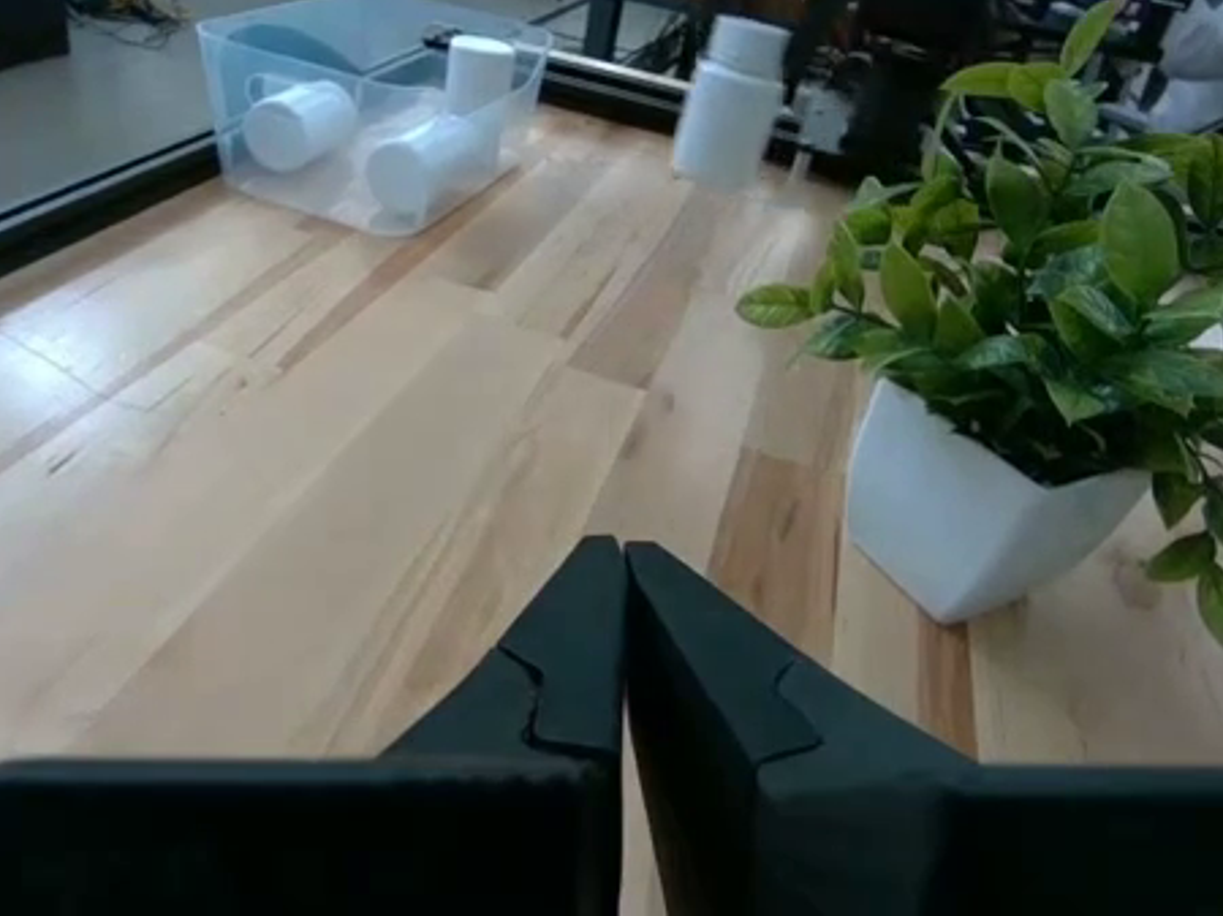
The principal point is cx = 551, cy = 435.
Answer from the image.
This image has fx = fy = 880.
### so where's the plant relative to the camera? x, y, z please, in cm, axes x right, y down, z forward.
(13.1, -2.6, 23.2)

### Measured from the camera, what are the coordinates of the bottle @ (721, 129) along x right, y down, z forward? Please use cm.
(8.2, -14.5, 41.7)

